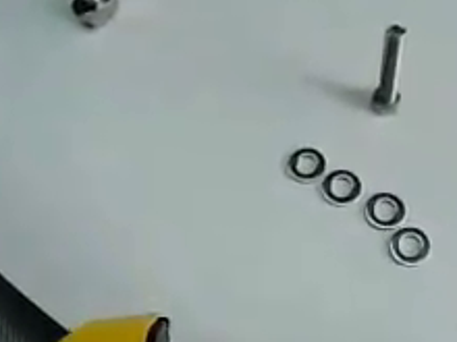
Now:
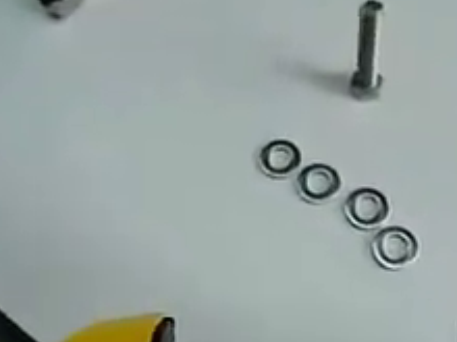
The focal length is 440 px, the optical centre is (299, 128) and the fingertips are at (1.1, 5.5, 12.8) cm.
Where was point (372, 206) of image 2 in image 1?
[390, 209]
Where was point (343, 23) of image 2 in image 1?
[366, 44]
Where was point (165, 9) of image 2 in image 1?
[195, 24]
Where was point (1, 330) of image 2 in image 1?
[26, 319]
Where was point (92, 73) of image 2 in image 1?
[125, 82]
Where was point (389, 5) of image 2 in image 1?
[410, 29]
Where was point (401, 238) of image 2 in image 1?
[415, 238]
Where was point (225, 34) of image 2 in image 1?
[254, 50]
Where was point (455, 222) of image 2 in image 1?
out of view
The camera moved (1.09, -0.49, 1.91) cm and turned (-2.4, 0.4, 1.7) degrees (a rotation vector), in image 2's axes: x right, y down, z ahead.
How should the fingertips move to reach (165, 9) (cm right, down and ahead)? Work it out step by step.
Match in image 1: (195, 24)
Lens distortion: too large to triangulate
Estimated depth ≈ 26.6 cm
Right of the camera ≈ -8.6 cm
Down from the camera ≈ -7.7 cm
Offset = (right, down, depth) - fingertips = (-8.6, -7.7, 26.6) - (1.1, 5.5, 12.8) = (-9.7, -13.2, 13.8) cm
Between the fingers? no
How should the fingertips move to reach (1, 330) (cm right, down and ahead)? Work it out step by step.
Match in image 1: (26, 319)
Lens distortion: too large to triangulate
Estimated depth ≈ 18.0 cm
Right of the camera ≈ -16.3 cm
Down from the camera ≈ 11.1 cm
Offset = (right, down, depth) - fingertips = (-16.3, 11.1, 18.0) - (1.1, 5.5, 12.8) = (-17.4, 5.6, 5.2) cm
Between the fingers? no
